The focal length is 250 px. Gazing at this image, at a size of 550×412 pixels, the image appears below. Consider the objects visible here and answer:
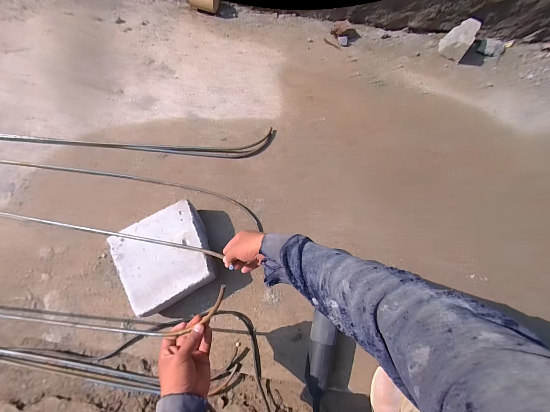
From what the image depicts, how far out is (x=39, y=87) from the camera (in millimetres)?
802

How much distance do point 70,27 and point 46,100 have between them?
0.32 metres

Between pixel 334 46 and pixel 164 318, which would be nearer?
pixel 164 318

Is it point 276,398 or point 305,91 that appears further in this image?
point 305,91

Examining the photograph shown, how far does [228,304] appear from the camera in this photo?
0.60 meters

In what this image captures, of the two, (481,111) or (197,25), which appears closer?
(481,111)

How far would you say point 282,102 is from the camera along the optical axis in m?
0.79

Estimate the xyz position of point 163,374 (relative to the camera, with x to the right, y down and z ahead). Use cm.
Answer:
(-16.4, 24.7, 37.3)

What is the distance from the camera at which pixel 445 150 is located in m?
0.73

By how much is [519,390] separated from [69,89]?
3.724 feet

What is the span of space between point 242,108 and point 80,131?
1.586ft

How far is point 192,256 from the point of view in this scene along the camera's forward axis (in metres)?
0.56

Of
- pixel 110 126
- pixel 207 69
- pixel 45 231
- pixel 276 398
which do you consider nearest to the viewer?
pixel 276 398

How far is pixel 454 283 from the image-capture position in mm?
616

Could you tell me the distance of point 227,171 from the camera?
0.71 meters

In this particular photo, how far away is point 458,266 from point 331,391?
0.41m

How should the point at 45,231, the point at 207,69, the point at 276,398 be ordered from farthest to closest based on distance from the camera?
1. the point at 207,69
2. the point at 45,231
3. the point at 276,398

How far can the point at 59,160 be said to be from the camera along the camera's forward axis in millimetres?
725

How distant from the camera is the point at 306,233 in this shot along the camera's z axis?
2.139ft

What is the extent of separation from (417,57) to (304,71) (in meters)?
0.40

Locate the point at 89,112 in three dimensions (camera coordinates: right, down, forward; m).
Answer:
(-0.568, -0.286, 0.775)

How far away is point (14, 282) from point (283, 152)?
2.430 feet

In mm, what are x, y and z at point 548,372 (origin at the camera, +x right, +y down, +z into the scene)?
(168, 102, 155)
